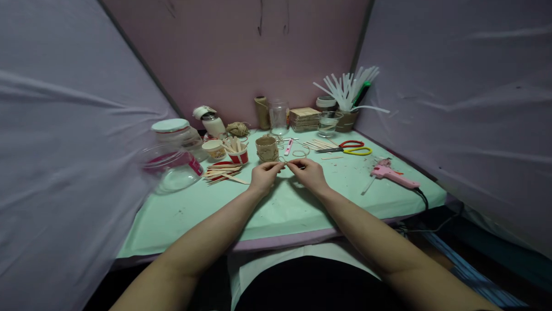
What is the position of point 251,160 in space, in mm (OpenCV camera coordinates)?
(-89, 23, 530)

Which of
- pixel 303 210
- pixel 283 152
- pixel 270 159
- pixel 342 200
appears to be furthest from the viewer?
pixel 283 152

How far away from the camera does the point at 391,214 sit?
0.347 metres

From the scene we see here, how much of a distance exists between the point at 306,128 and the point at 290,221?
20.62 inches

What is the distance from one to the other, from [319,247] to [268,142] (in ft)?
1.220

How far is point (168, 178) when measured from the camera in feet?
1.562

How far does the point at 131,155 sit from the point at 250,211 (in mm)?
356

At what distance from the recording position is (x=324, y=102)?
2.078 ft

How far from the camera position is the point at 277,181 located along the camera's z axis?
1.397ft

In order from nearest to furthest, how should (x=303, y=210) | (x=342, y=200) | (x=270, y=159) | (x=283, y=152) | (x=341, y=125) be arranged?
(x=342, y=200) < (x=303, y=210) < (x=270, y=159) < (x=283, y=152) < (x=341, y=125)

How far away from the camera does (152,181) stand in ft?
1.396

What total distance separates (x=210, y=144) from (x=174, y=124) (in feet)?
0.417

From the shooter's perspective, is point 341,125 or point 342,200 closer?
point 342,200

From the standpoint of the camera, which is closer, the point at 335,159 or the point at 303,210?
the point at 303,210

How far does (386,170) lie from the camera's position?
16.24 inches

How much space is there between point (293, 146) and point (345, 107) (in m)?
0.299

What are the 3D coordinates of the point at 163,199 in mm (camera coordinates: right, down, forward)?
(-319, 165, 409)

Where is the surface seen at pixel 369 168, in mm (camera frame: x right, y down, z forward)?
(296, 55, 456)

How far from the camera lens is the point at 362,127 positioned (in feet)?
2.047

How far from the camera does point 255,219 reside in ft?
1.109

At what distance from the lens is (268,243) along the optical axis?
307mm

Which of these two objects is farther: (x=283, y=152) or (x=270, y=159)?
(x=283, y=152)

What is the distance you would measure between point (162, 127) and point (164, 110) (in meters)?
0.194
